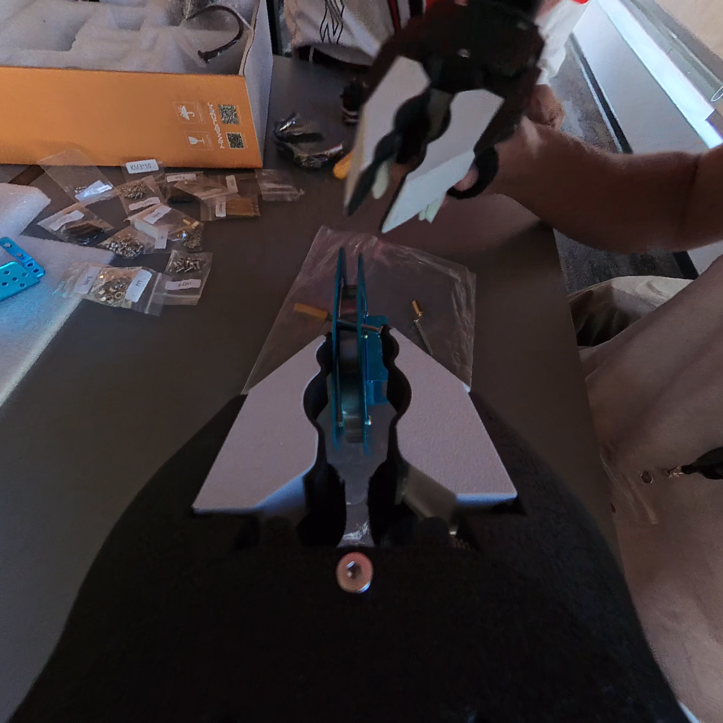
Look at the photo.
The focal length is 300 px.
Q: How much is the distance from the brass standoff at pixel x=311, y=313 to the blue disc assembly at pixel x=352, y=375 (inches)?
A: approximately 5.9 inches
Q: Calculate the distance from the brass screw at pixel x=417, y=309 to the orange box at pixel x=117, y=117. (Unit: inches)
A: approximately 14.2 inches
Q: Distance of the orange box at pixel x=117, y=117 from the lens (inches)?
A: approximately 12.2 inches
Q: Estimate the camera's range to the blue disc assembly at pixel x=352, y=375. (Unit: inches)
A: approximately 5.4 inches
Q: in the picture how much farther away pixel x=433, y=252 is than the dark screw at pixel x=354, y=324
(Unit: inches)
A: approximately 7.4 inches
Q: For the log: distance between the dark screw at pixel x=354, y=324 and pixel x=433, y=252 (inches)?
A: approximately 9.0 inches
